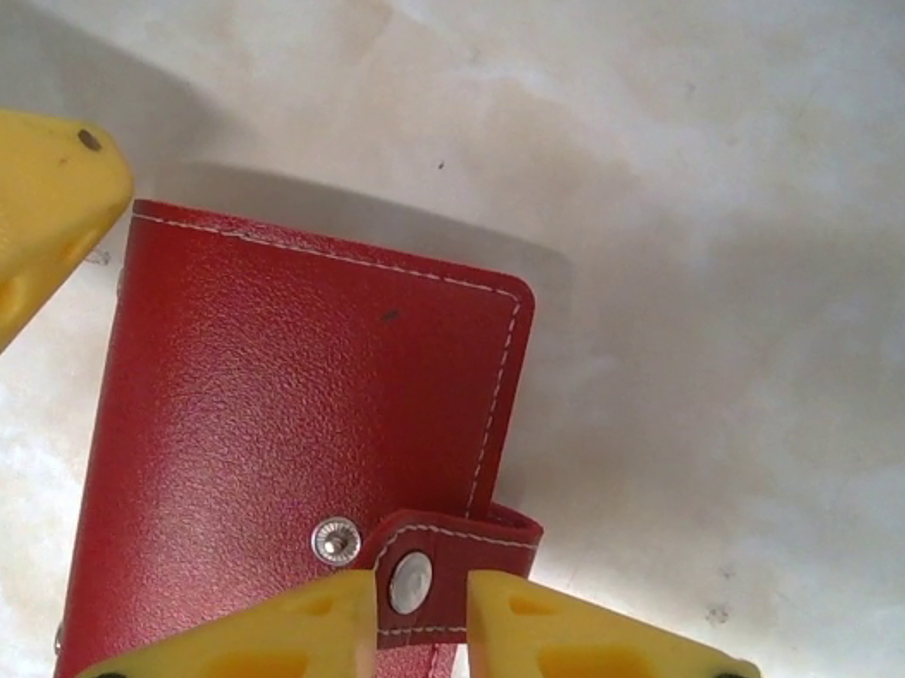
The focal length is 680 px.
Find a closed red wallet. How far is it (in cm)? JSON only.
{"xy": [281, 393], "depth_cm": 11.6}
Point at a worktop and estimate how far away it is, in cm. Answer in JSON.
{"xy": [728, 188], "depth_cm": 12.5}
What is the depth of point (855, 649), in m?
0.130
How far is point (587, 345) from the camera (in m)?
0.130
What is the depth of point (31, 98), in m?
0.137
